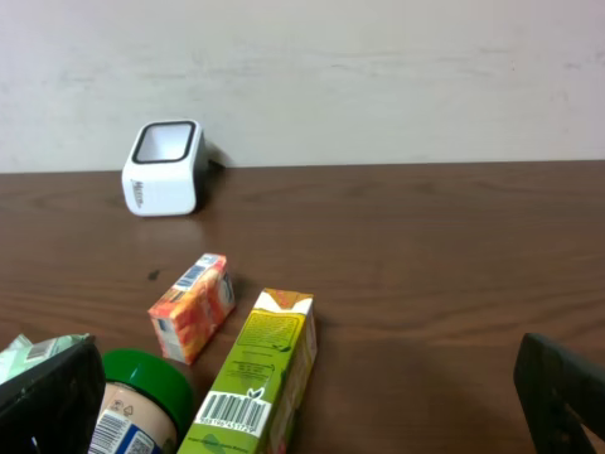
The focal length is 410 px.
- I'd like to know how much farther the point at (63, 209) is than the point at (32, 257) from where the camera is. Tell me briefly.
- Something like 3.8 inches.
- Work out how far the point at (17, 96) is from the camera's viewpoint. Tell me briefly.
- Somewhere near 23.8 inches.
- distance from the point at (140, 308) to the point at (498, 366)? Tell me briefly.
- About 11.6 inches, straight-line.
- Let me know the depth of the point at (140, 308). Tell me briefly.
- Depth: 14.4 inches.
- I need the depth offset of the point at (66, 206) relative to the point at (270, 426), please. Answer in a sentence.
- The gap is 13.7 inches.
